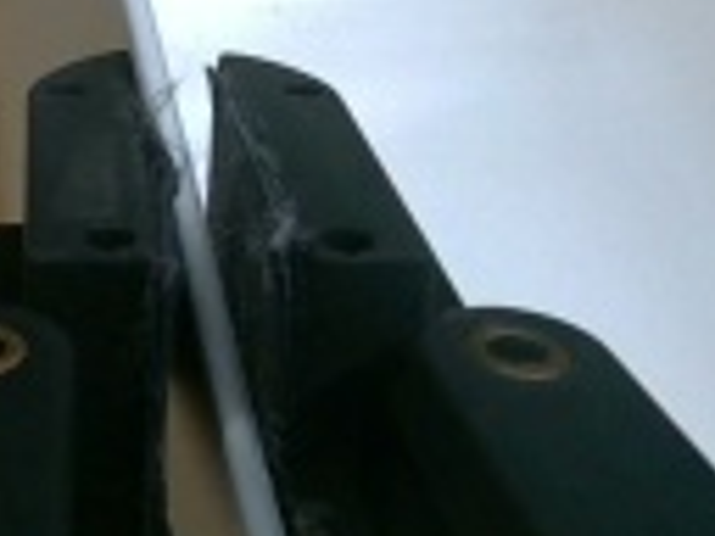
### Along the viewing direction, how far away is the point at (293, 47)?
0.296 metres

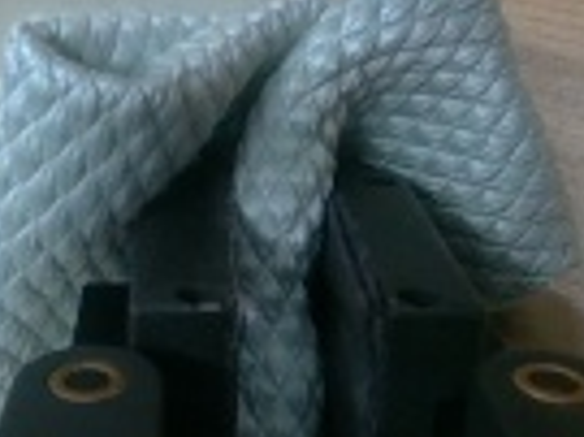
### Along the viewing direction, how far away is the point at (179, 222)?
0.088 metres

